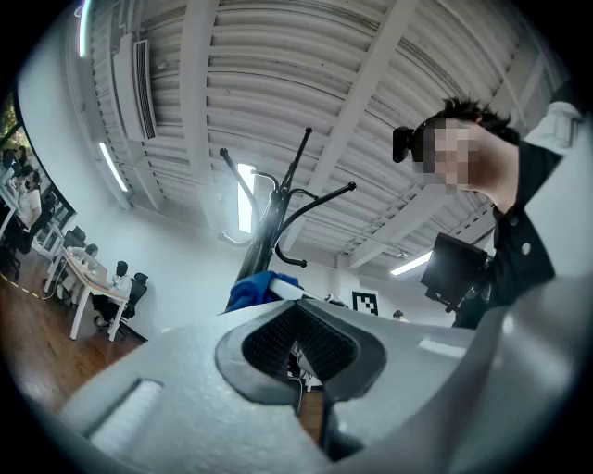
Along the viewing direction, how far away is the surface at x=304, y=115?
[a] 0.63 m [b] 1.30 m [c] 2.70 m
Answer: [b] 1.30 m
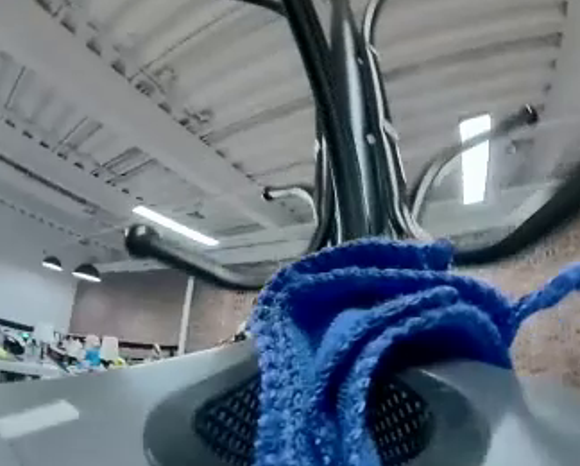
Along the viewing direction, how far away is the surface at x=264, y=255?
[a] 0.43 m [b] 4.14 m [c] 1.94 m [d] 0.91 m
Answer: [b] 4.14 m
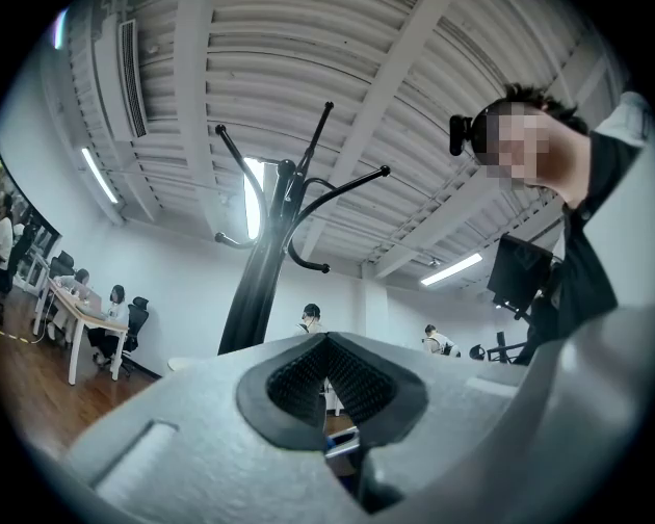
Along the viewing direction, how far away is the surface at x=419, y=183?
[a] 1.75 m [b] 0.94 m
Answer: [a] 1.75 m
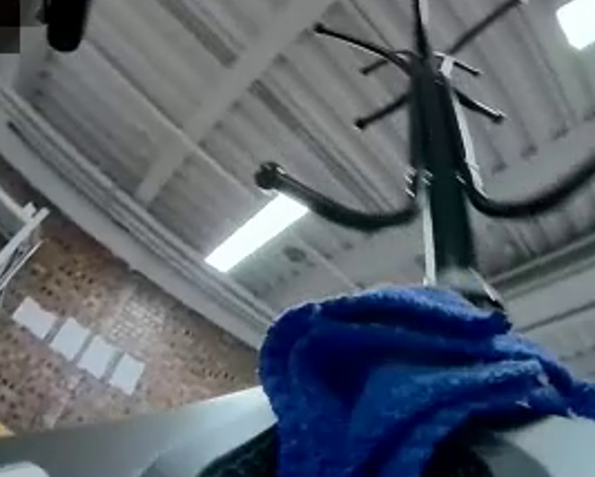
Along the viewing direction, how far away is the surface at x=386, y=94?
[a] 2.04 m [b] 4.15 m
Answer: [a] 2.04 m
